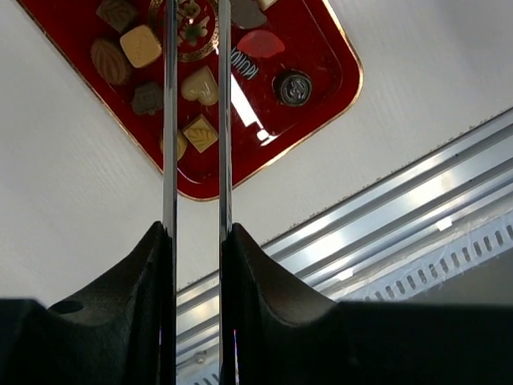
Someone behind the camera is looking at the tan square at (199, 131). Which way should they turn their head to see the chocolate at (292, 86), left or right?
Right
Imagine showing someone this image flipped left-to-right; which object would they see farther left, the tan square at (199, 131) or the chocolate at (292, 86)?
The chocolate
